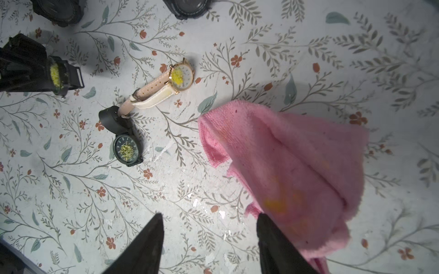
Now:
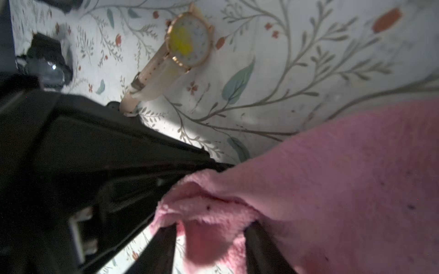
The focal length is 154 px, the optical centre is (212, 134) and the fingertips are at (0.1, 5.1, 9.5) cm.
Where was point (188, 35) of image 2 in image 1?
[181, 73]
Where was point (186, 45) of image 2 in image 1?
[179, 79]
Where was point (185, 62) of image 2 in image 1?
[177, 88]
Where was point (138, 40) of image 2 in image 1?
[137, 65]
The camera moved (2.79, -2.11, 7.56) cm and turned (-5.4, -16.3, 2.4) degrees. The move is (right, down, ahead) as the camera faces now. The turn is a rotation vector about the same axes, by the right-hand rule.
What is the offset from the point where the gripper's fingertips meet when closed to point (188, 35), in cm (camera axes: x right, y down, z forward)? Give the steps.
Match in image 1: (181, 73)
Lens distortion: small
Corrected for the turn = (181, 73) rotated by (5.4, 16.3, -2.4) degrees = (222, 57)
Shift in x = 222 - 188 = 34 px
Pixels from centre = 222 - 212 = 10 px
Depth = (focal length × move right - pixels from centre × move ahead) / shift = (154 × 2.79 - 10 × 7.56) / 34 = (429.66 - 75.6) / 34 = 354.06 / 34 = 10.4 cm
Right of the camera ≈ -1.7 cm
Down from the camera ≈ -6.3 cm
Offset = (right, down, depth) - fingertips = (-1.7, -6.3, 10.4) - (0.1, 5.1, 9.5) = (-1.8, -11.4, 0.9) cm
Between the fingers? no
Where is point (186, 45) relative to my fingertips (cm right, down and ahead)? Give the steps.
Match in image 1: (179, 79)
Lens distortion: small
Corrected for the turn = (179, 79) rotated by (5.4, 16.3, -2.4) degrees = (220, 64)
Shift in x = 220 - 186 = 34 px
Pixels from centre = 220 - 212 = 8 px
Depth = (focal length × move right - pixels from centre × move ahead) / shift = (154 × 2.79 - 8 × 7.56) / 34 = (429.66 - 60.48) / 34 = 369.18 / 34 = 10.9 cm
Right of the camera ≈ -1.9 cm
Down from the camera ≈ -5.9 cm
Offset = (right, down, depth) - fingertips = (-1.9, -5.9, 10.9) - (0.1, 5.1, 9.5) = (-2.0, -11.0, 1.4) cm
Between the fingers? no
